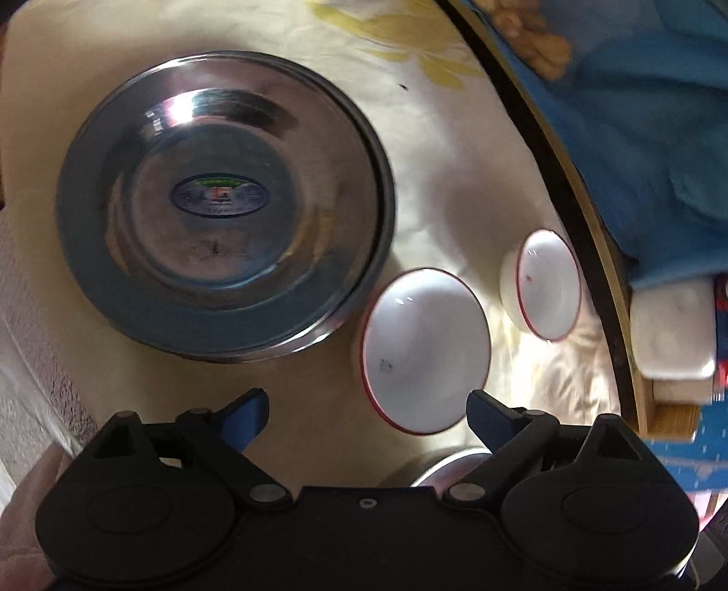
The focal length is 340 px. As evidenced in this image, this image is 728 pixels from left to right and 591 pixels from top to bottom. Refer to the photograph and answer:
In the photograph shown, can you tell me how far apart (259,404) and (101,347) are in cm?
8.6

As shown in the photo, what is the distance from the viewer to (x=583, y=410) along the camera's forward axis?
28.9cm

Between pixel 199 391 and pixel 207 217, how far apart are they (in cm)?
8.5

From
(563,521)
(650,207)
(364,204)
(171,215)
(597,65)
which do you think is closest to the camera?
(563,521)

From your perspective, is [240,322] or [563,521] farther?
[240,322]

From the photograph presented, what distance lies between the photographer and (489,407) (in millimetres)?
115

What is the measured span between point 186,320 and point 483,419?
127 mm

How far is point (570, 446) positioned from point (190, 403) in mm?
156

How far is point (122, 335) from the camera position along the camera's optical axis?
0.129 meters

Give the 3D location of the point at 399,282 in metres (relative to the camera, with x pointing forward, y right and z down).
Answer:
(0.168, 0.016, -0.014)

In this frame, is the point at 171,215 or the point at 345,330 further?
the point at 345,330

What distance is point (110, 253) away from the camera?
11.9 centimetres

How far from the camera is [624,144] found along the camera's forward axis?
0.766 ft

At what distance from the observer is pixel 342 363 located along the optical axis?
0.184m

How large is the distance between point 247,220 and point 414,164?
0.123 meters

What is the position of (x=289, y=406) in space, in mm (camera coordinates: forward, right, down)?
(168, -40, 49)

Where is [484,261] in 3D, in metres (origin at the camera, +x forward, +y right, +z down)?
(0.242, 0.087, -0.036)

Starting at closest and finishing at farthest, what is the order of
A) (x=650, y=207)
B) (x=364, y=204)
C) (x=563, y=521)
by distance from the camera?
(x=563, y=521) → (x=364, y=204) → (x=650, y=207)

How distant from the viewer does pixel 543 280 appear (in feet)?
0.855

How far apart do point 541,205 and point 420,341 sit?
0.172 metres

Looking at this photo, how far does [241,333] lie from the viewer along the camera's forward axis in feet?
0.459

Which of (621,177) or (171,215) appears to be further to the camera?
(621,177)

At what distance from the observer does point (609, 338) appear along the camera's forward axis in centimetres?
30.2
